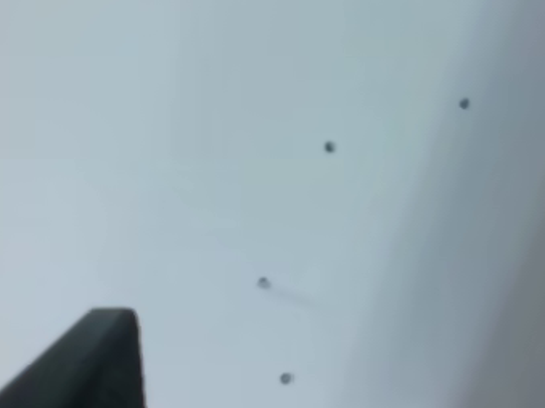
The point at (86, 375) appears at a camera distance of 10.4 centimeters.
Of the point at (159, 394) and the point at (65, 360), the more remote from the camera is the point at (159, 394).
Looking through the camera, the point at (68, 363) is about 10.7 centimeters away.
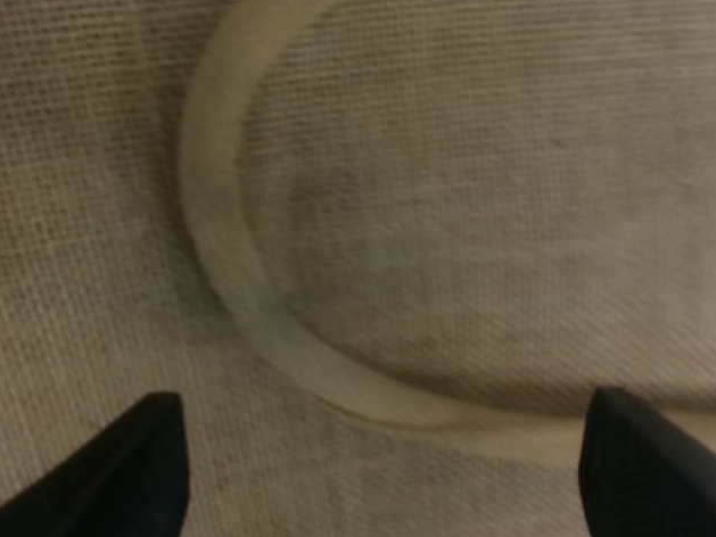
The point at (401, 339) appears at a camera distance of 16.0 centimeters.
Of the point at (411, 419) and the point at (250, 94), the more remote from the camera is the point at (411, 419).
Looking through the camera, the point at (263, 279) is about 15.3 centimeters away.
